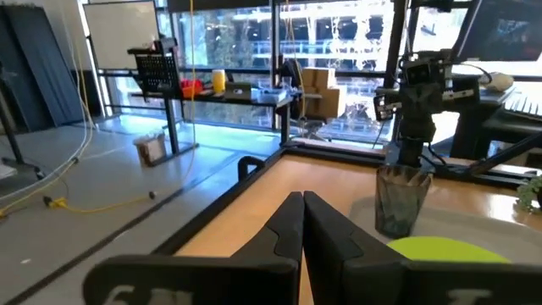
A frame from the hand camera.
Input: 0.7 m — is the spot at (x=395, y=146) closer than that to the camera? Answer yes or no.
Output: No
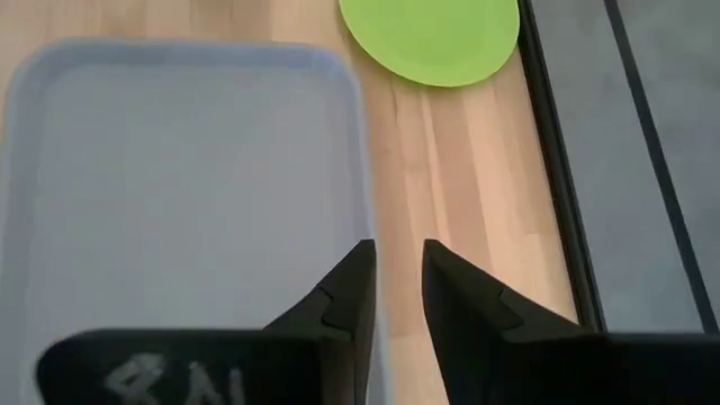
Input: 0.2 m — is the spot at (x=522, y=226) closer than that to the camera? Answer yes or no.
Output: No
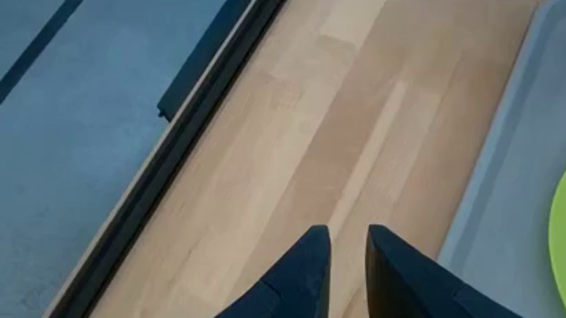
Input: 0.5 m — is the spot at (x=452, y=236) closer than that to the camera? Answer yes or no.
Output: Yes
